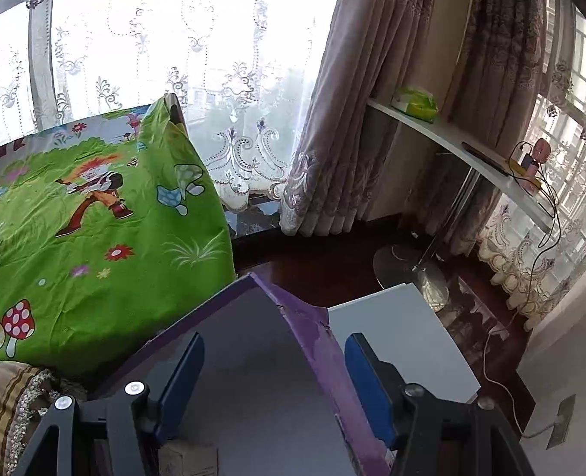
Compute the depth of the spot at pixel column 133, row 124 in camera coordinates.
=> Around 52cm.
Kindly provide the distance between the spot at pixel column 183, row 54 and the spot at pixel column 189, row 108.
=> Around 18cm.
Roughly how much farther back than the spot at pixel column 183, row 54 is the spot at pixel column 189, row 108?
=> Around 12cm.
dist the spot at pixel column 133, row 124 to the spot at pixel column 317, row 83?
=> Around 58cm.
